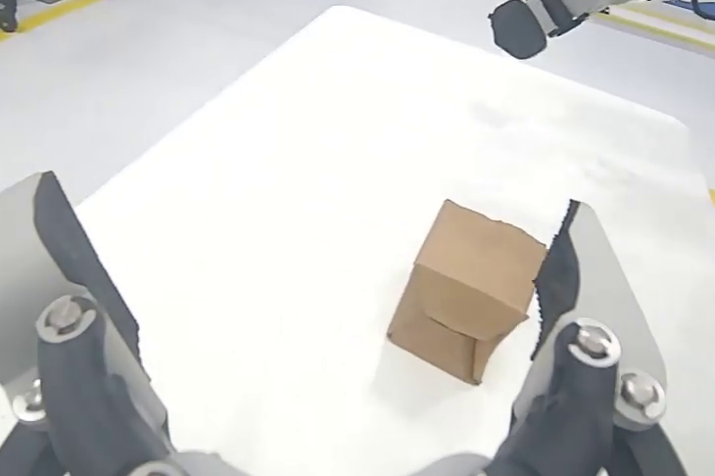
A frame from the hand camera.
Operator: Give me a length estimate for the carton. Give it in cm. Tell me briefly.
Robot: Approximately 11.6 centimetres.
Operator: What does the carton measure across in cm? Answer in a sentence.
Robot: I'd put it at 7.3 centimetres.
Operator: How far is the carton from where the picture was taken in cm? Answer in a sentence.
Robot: Its depth is about 28.9 centimetres.
